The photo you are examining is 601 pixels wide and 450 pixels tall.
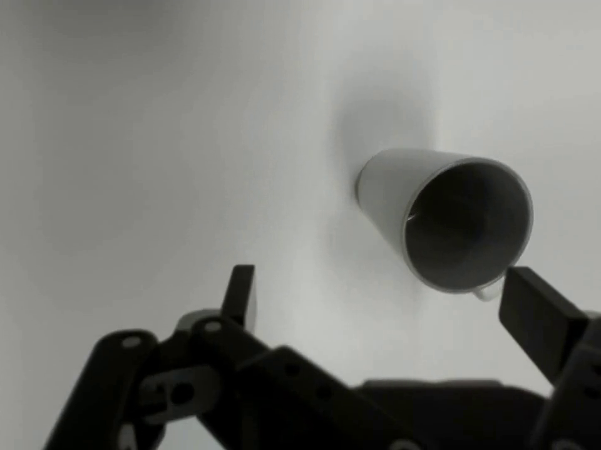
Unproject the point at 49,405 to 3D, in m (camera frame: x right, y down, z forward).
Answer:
(-0.227, 0.164, 0.413)

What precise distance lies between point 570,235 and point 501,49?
19.3 cm

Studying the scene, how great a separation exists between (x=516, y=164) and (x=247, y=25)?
10.39 inches

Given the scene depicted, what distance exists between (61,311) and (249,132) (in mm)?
222

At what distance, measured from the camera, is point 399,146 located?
0.397 m

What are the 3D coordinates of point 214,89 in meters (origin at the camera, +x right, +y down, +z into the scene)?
(-0.068, -0.107, 0.361)

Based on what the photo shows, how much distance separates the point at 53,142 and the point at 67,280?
116 millimetres

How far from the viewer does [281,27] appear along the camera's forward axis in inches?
14.04

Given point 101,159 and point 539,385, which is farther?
point 539,385

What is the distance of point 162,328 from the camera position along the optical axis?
409 millimetres

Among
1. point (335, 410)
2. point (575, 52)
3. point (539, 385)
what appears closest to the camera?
point (335, 410)

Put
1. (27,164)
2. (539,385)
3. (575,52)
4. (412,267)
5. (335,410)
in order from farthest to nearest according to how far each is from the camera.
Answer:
(539,385) → (575,52) → (27,164) → (412,267) → (335,410)

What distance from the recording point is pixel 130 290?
395mm

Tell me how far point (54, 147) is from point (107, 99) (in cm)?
5.6

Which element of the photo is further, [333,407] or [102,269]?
[102,269]

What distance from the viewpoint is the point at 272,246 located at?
40.4cm

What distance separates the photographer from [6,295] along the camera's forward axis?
38.0 centimetres

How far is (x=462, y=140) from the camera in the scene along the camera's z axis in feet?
1.328

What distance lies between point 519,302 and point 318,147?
0.260 meters

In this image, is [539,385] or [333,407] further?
[539,385]

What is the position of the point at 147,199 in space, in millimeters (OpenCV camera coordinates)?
(-126, -21, 376)

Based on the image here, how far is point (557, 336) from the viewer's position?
0.128 meters

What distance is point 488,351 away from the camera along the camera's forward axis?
47.1cm
